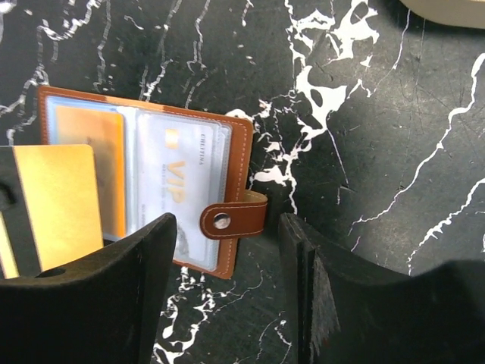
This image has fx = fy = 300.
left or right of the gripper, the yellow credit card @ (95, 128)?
left

